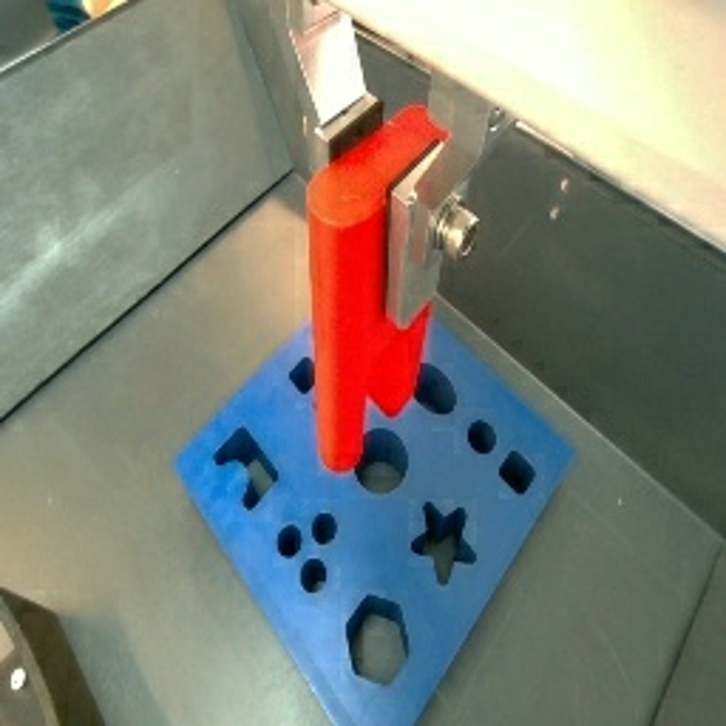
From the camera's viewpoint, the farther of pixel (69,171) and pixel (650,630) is pixel (69,171).
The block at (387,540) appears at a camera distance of 322 mm.
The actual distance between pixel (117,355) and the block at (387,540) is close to 325 mm.
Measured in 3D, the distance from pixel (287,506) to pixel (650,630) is 286 mm.
